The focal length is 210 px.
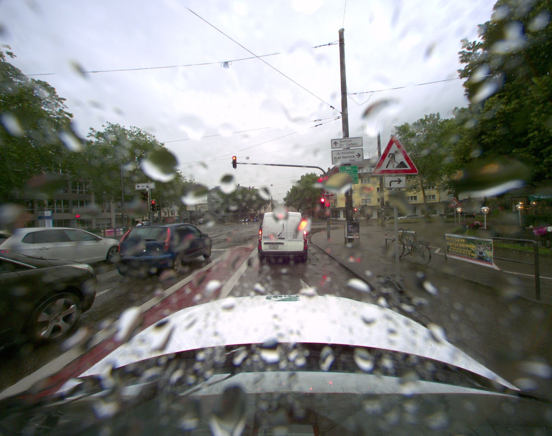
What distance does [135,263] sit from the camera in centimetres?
543

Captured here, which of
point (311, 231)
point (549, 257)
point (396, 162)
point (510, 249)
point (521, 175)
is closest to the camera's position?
point (396, 162)

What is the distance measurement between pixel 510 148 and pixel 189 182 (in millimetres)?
76419

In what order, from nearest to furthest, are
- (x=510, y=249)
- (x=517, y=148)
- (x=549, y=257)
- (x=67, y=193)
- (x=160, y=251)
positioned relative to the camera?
(x=160, y=251), (x=549, y=257), (x=510, y=249), (x=517, y=148), (x=67, y=193)

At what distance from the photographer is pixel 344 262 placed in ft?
21.3

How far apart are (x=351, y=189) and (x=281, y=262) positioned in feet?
22.7

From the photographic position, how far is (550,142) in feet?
37.5

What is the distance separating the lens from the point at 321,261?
674 cm

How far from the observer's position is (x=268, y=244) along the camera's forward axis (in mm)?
6993

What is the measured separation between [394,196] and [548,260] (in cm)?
4949

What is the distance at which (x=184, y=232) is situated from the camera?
5856mm

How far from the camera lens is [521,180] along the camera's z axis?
13.9 m

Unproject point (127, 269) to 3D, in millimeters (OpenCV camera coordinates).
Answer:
(-4011, 1363, 5439)

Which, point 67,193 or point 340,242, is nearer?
point 340,242

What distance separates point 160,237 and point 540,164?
19334mm

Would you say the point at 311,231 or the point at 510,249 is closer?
the point at 311,231

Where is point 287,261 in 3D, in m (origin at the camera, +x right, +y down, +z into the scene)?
(0.24, 1.45, 6.82)

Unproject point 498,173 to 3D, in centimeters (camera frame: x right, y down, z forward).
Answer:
(1550, -302, 1465)

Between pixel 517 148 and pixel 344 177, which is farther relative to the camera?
pixel 517 148

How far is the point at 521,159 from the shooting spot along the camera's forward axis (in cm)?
1228

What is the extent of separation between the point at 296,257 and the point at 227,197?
72.9m

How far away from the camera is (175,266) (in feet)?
19.2

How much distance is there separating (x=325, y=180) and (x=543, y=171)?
12.5 metres
